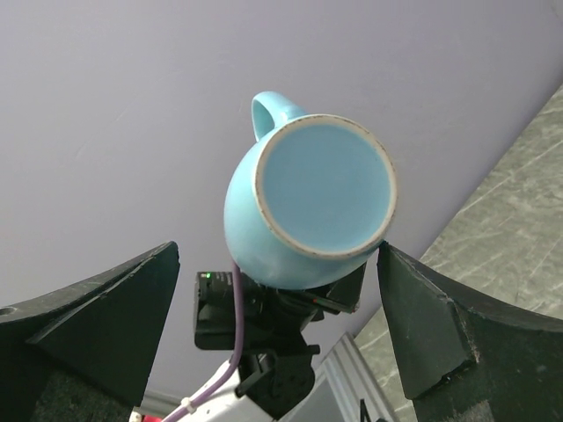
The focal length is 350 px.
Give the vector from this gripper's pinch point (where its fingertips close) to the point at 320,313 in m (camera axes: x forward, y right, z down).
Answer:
(0.180, 0.036, 0.081)

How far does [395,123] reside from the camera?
0.601 m

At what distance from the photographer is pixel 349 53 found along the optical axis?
544mm

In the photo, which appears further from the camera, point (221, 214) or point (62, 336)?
point (221, 214)

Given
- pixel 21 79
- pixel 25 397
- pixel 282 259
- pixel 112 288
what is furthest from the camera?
pixel 21 79

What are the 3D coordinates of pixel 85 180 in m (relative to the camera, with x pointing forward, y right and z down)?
(0.526, -0.311, -0.044)

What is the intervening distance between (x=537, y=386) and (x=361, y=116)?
1.854 feet

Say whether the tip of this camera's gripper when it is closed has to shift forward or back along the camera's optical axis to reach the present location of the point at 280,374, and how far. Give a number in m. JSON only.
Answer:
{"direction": "forward", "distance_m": 0.173}

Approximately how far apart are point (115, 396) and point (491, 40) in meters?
0.720

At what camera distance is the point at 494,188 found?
63.0 centimetres

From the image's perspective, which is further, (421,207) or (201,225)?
(421,207)

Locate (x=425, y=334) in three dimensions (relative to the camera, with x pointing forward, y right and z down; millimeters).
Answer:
(96, 38, 35)

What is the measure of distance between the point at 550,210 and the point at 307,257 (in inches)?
22.10

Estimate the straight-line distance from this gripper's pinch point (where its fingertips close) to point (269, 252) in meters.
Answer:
0.008

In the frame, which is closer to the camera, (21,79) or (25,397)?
(25,397)

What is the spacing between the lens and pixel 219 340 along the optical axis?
0.315m

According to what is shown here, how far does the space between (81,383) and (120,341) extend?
0.059 feet

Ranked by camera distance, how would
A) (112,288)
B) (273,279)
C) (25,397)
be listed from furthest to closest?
(273,279), (112,288), (25,397)

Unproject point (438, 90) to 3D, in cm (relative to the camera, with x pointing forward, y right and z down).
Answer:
(59.8, 26.1, -20.6)

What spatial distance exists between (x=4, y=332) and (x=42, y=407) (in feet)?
0.077

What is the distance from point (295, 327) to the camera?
0.322m

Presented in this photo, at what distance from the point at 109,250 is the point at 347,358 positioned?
50.3cm

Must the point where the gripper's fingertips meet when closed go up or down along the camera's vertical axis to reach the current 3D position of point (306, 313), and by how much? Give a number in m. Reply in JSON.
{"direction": "down", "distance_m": 0.072}

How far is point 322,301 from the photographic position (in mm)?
244

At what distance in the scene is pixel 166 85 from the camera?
504mm

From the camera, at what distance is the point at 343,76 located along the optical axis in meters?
0.554

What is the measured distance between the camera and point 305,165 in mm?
129
